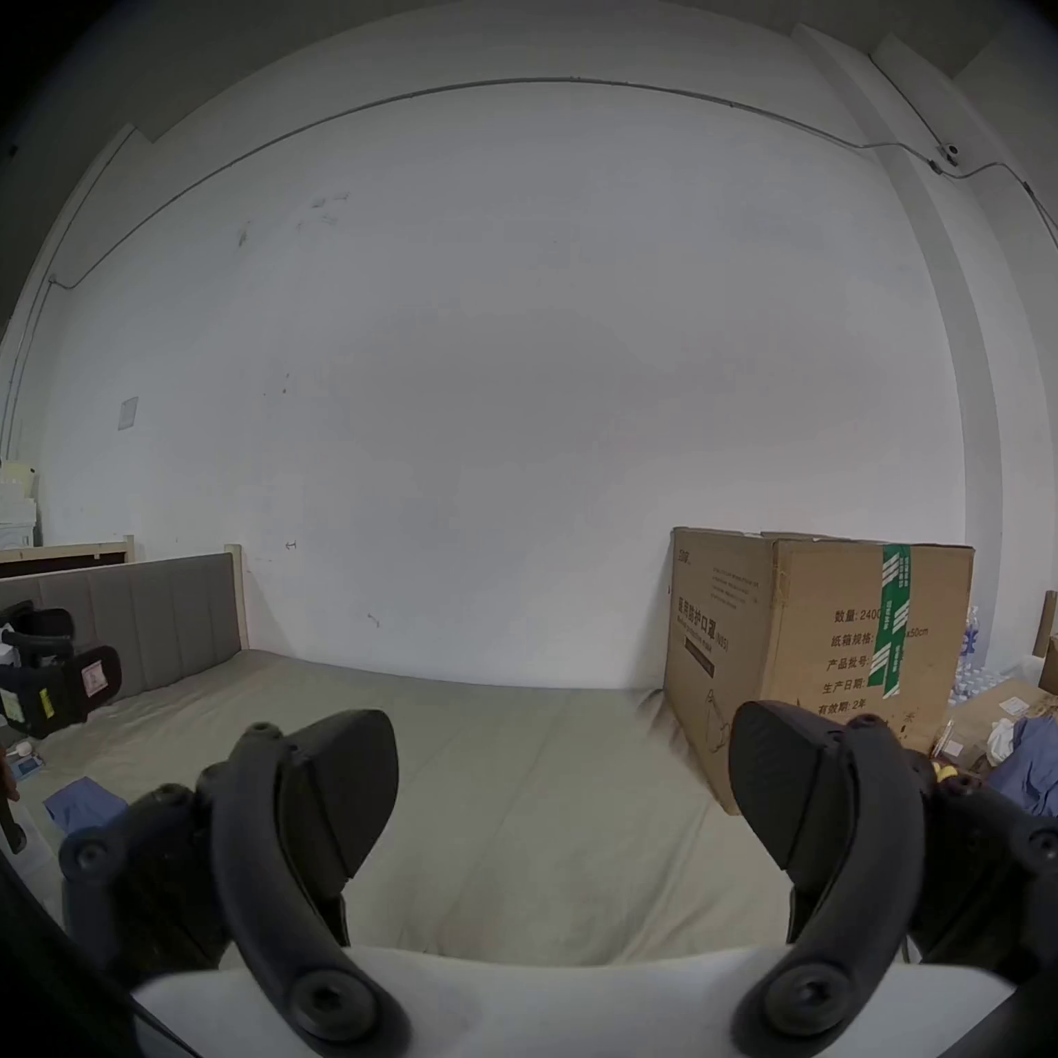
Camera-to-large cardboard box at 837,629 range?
Maybe 52.7 cm.

